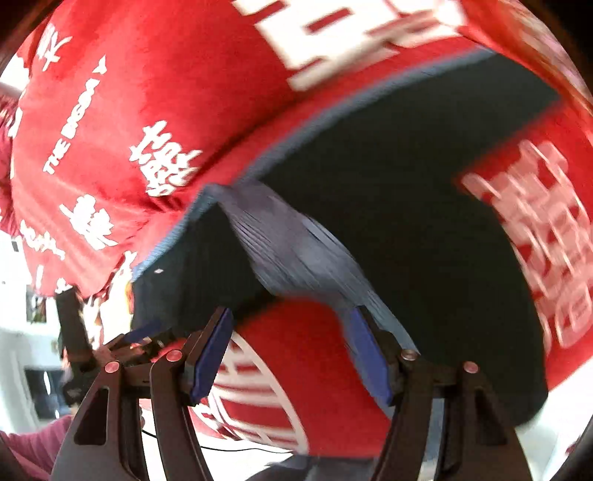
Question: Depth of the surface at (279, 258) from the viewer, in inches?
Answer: 9.5 in.

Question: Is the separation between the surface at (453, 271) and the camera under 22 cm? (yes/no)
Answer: Yes.

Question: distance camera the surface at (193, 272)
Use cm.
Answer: 32.8 cm.

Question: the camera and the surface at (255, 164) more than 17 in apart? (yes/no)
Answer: No.

